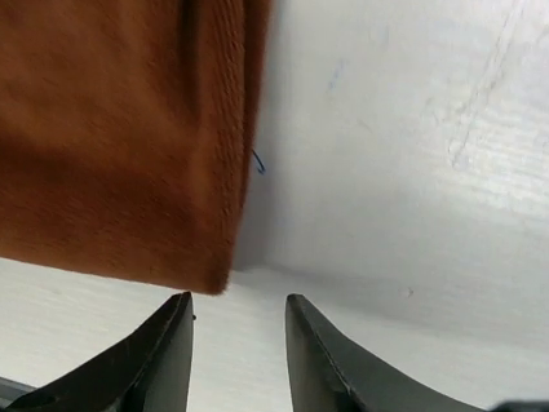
Input: What's farther from the viewpoint: the spot at (531, 109) or the spot at (105, 340)?
Output: spot at (105, 340)
Input: How far apart, point to point, are the spot at (105, 340) and the spot at (231, 349) (cm)? Leave out the unit.
Output: 5.4
Input: Where along the depth axis is the spot at (275, 357), counting from the camera (cm)? Leave out the unit.
Output: 18.9
